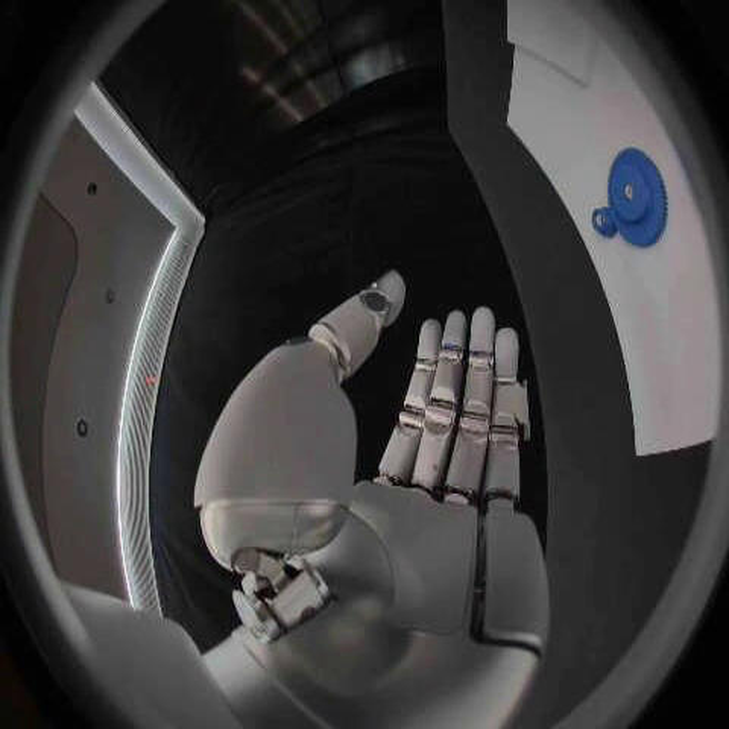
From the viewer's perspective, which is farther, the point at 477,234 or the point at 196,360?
the point at 196,360

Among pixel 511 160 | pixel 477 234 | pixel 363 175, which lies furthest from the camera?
pixel 363 175

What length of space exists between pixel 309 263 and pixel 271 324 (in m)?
0.239

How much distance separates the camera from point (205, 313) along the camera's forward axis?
0.911 m

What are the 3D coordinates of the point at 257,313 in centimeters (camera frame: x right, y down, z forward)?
(-45.5, -17.2, 77.7)

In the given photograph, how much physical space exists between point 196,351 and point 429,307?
43.55 inches

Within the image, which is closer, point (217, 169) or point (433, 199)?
point (433, 199)

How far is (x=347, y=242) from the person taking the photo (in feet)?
2.398

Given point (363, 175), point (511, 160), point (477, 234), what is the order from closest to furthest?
point (511, 160)
point (477, 234)
point (363, 175)

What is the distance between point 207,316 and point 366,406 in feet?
3.148

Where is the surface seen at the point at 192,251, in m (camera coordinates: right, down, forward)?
(-1.354, -0.706, 1.167)

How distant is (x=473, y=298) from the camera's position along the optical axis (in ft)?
1.779

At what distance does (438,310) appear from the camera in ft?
1.862

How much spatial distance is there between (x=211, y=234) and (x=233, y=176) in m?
0.366

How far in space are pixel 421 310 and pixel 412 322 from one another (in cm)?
4.2

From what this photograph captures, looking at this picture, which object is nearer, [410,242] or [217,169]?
[410,242]

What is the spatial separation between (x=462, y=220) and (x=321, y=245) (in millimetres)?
538

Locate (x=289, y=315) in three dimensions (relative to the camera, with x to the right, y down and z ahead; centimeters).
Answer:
(-28.8, -14.9, 72.2)

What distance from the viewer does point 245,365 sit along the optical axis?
2.399 feet

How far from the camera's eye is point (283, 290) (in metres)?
0.764

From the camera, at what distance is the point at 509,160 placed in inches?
8.58

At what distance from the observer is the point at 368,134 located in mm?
876

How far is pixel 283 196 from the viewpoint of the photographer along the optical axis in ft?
3.120
